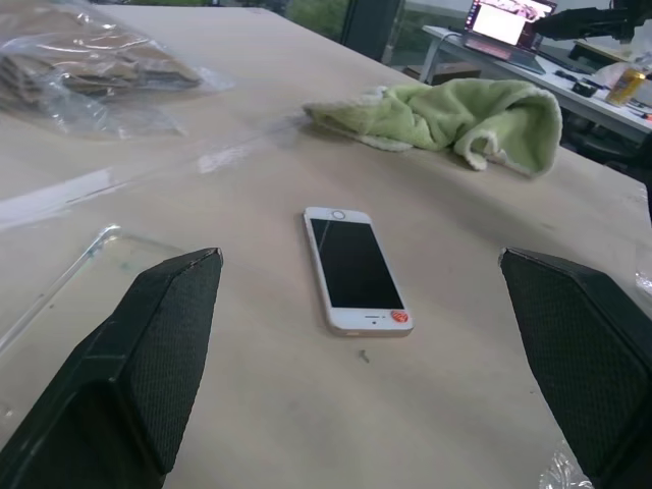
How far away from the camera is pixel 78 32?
12.79 inches

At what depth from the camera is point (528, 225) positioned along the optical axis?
15.94 inches

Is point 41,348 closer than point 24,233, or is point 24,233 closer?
point 41,348

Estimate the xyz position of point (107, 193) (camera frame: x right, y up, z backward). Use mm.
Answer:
(-145, 35, -264)

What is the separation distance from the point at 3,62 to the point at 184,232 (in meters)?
0.202

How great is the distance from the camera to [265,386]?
18.9 cm

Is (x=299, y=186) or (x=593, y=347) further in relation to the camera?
(x=299, y=186)

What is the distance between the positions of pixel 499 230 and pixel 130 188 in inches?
12.53

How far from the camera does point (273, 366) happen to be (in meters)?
0.199

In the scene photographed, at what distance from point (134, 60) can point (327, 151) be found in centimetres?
19.0

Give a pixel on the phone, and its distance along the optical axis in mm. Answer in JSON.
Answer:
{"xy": [354, 267], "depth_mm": 274}

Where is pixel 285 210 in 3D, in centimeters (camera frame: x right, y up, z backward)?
(-3.1, 2.7, -30.4)

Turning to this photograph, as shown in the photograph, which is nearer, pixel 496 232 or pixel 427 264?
pixel 427 264

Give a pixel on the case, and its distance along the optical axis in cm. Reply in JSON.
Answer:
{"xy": [71, 279], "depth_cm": 20.3}

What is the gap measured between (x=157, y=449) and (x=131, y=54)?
0.371 meters

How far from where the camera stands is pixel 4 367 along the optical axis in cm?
16.1

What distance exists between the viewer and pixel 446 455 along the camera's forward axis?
0.188 meters

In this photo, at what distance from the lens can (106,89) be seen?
12.95 inches

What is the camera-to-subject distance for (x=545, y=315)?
3.20 inches
